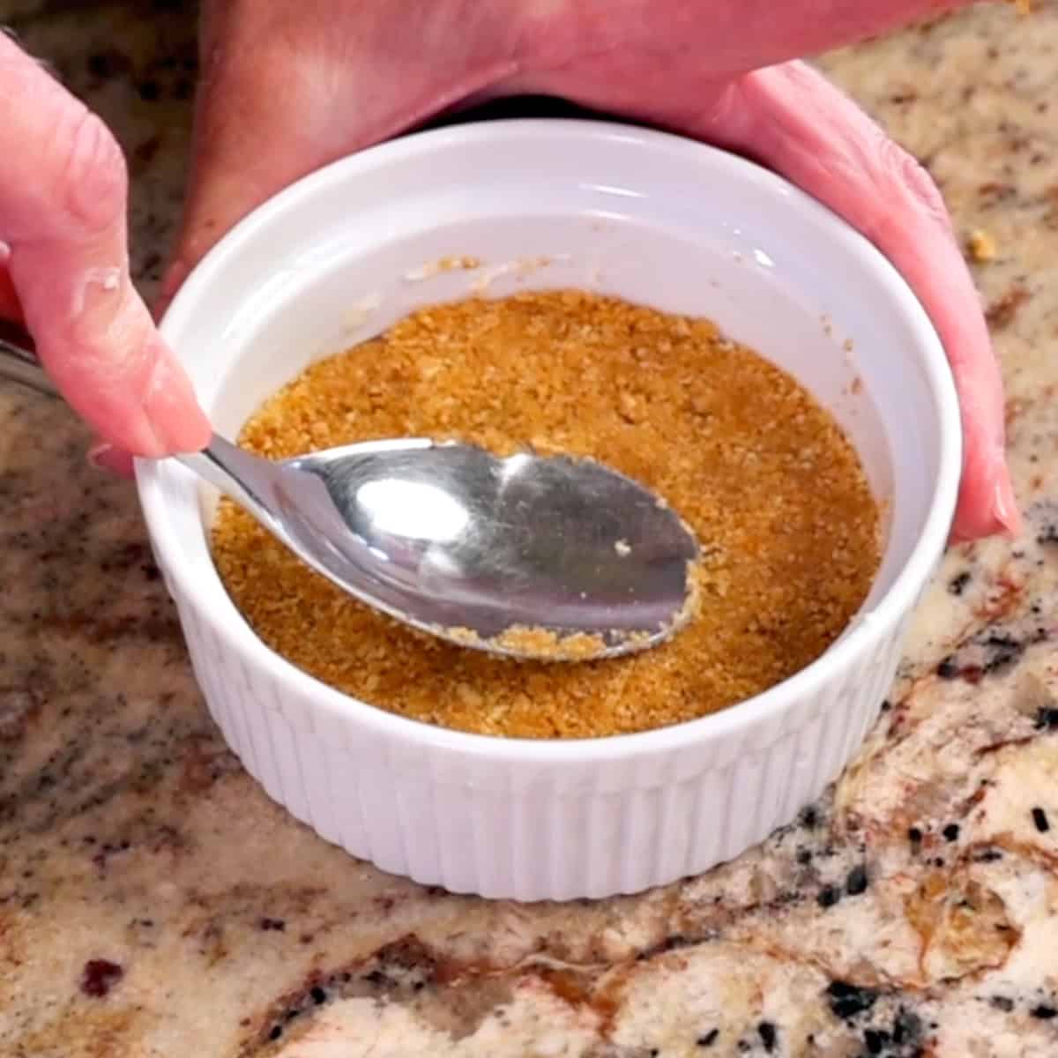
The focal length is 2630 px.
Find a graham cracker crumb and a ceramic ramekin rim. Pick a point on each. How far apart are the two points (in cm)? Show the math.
Graham cracker crumb: at (577, 407), depth ≈ 35.6 cm
Ceramic ramekin rim: at (637, 741), depth ≈ 29.8 cm
Difference across the image ≈ 4.1 cm
Depth difference = 35.6 − 29.8 = 5.8 cm
Distance = √(difference across the image² + depth difference²) = √(4.1² + 5.8²) = 7.1 cm
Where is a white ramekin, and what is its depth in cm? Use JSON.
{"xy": [607, 248], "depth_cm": 36.3}
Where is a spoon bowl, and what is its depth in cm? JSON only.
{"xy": [478, 543], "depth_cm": 33.3}
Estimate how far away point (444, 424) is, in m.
0.35
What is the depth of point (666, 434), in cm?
35.3
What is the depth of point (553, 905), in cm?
32.6
